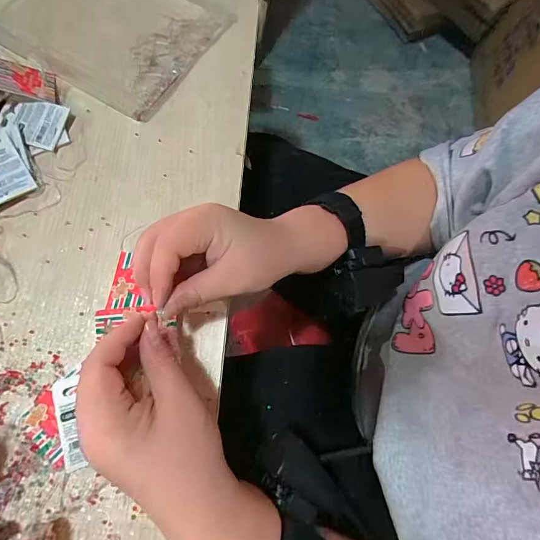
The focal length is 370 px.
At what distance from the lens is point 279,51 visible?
1198 mm

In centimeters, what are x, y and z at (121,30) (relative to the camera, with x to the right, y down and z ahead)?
(-15.3, -24.7, 35.6)

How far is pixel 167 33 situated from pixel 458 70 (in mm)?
1289

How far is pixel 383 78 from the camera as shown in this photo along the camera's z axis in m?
1.246

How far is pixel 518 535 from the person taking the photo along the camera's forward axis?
202 mm

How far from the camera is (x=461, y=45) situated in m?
1.294

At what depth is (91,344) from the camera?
0.275 m

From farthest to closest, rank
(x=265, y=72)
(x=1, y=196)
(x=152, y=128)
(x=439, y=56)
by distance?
(x=439, y=56), (x=265, y=72), (x=152, y=128), (x=1, y=196)

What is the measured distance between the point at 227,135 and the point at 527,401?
298 mm

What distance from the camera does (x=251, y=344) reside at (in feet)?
1.885

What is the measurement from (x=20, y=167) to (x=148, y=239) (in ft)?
0.526

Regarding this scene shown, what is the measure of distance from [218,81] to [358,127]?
0.936 m

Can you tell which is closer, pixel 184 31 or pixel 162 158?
pixel 162 158

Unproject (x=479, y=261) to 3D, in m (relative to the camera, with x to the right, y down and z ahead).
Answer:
(0.138, -0.006, 0.252)

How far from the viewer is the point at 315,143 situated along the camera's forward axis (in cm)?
117.2

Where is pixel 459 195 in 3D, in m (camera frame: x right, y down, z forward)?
(0.149, -0.060, 0.297)

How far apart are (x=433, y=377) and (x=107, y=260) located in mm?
262

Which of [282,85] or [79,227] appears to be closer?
[79,227]

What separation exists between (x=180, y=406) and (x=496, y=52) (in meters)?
1.322

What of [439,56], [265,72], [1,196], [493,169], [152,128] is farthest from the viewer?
[439,56]

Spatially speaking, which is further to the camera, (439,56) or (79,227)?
(439,56)

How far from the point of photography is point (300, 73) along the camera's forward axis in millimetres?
1199

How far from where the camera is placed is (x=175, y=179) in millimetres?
326
